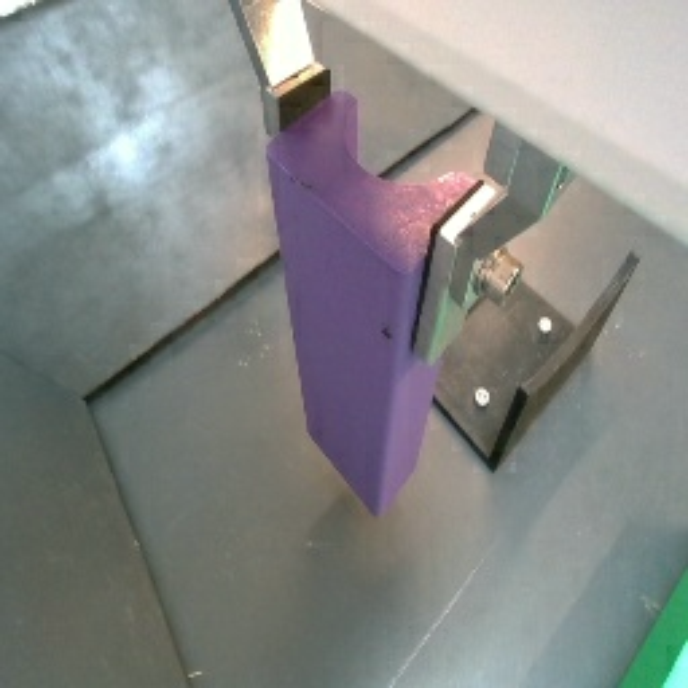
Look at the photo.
1. For this image, is the camera closer to the point at 25,589 or not, when compared with the point at 522,219? Reply YES or NO.
NO
2. Out of the point at 165,632 and the point at 36,654, which one is the farther away?
the point at 165,632
3. Which one is less deep in the scene, the point at 401,323 or the point at 417,509?
the point at 401,323
